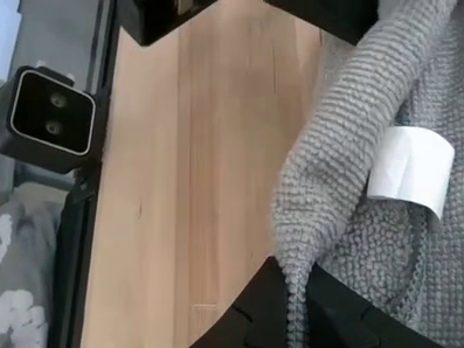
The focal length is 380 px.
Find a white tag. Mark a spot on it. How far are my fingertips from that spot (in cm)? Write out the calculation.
Where the fingertips would meet: at (299, 275), depth ≈ 10.9 cm
White tag: at (413, 169), depth ≈ 9.8 cm
Forward = object depth − fingertip depth = 9.8 − 10.9 = -1.1 cm
Right of the fingertips ≈ 2.8 cm
Down from the fingertips ≈ -2.9 cm
Straight-line distance = √(forward² + right² + down²) = √((-1.1)² + 2.8² + (-2.9)²) = 4.2 cm
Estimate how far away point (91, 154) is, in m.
0.22
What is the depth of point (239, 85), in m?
0.17
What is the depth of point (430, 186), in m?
0.10
